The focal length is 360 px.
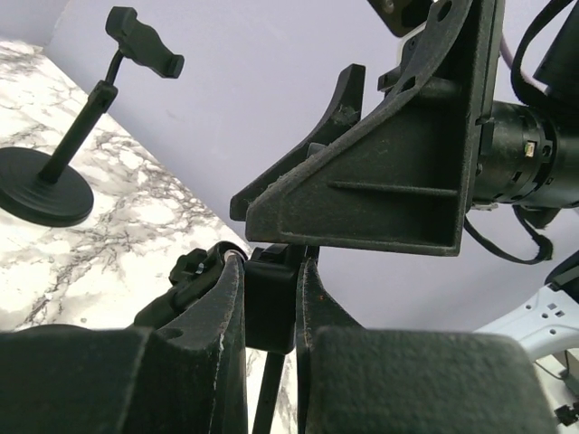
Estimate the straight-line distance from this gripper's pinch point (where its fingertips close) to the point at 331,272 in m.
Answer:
0.595

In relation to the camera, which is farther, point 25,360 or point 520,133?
point 520,133

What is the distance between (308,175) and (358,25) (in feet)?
1.826

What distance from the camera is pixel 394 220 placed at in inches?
5.44

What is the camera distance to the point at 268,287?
118mm

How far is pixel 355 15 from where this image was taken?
578 mm

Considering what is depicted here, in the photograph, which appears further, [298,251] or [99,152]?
[99,152]

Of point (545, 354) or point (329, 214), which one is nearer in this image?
point (329, 214)

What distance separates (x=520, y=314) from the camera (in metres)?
0.465

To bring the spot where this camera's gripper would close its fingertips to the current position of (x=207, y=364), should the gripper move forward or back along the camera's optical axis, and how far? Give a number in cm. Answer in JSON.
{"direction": "back", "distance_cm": 10.2}

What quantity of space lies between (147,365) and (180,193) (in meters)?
0.637

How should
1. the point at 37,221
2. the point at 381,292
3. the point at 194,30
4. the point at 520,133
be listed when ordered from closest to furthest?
the point at 520,133 < the point at 37,221 < the point at 194,30 < the point at 381,292

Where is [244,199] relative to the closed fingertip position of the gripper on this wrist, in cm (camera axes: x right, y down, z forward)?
(-2.1, -3.1, 5.4)

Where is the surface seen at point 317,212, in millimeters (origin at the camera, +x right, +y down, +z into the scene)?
(9, -4, 133)

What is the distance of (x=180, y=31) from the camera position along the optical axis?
621 millimetres

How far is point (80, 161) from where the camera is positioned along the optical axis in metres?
0.492

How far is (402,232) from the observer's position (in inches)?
5.48

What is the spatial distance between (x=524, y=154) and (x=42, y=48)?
80.5 cm

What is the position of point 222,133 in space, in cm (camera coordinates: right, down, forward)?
(-13.2, -16.5, 66.4)

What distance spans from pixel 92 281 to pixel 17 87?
13.65 inches

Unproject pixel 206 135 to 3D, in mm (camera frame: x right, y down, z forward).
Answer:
(-162, -163, 669)

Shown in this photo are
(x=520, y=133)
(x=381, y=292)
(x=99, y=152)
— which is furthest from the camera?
(x=381, y=292)

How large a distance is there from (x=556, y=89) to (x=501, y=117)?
37 millimetres

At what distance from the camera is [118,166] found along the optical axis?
1.807ft

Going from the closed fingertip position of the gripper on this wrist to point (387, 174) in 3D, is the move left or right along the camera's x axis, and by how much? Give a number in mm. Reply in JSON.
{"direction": "right", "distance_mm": 44}

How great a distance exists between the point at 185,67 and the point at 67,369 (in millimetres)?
696

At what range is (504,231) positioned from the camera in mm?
644
